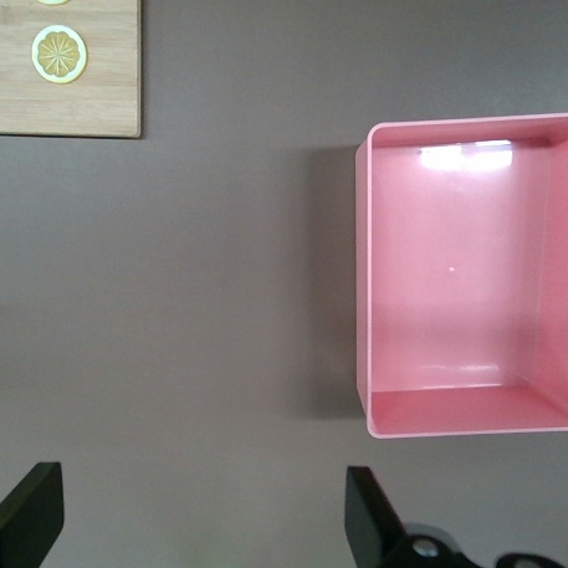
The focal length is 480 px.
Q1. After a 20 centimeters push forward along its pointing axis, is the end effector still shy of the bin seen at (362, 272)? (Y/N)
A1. Y.

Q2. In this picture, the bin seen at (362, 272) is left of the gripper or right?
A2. Right.

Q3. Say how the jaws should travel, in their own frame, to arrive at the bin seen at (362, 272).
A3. Right 14.5 centimeters / up 4.8 centimeters / forward 35.9 centimeters.

